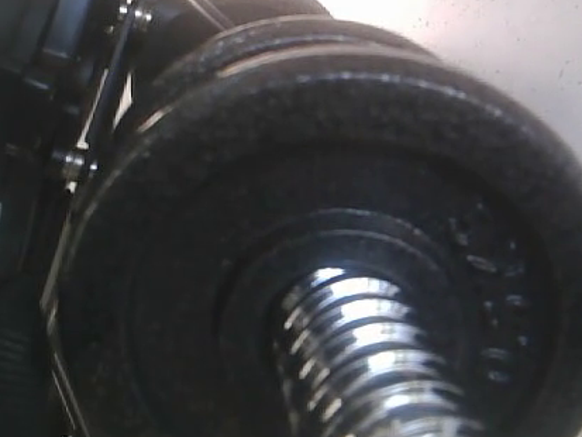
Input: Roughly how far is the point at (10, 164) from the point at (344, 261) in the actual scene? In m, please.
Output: About 0.11 m.
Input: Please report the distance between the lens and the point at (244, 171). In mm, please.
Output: About 88 mm.
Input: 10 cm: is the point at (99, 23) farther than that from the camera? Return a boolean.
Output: True
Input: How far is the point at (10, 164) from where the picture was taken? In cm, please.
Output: About 17 cm.
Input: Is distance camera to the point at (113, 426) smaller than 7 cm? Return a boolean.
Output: False
